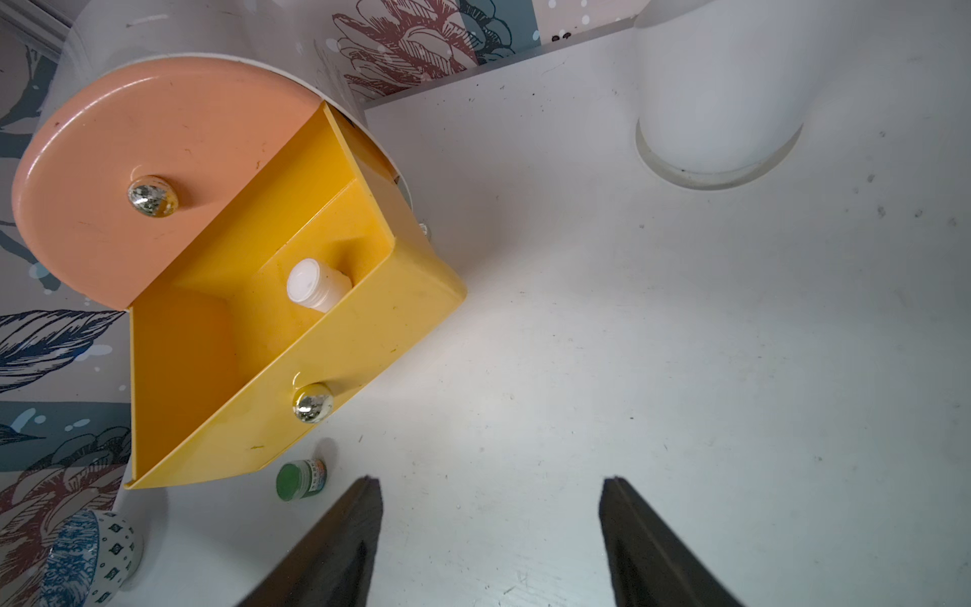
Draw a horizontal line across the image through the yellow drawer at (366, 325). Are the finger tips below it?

Yes.

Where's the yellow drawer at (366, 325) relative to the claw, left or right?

Left.

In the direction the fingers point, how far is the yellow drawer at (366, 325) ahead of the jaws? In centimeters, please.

10.7 centimeters.

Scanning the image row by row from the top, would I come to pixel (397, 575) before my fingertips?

No.

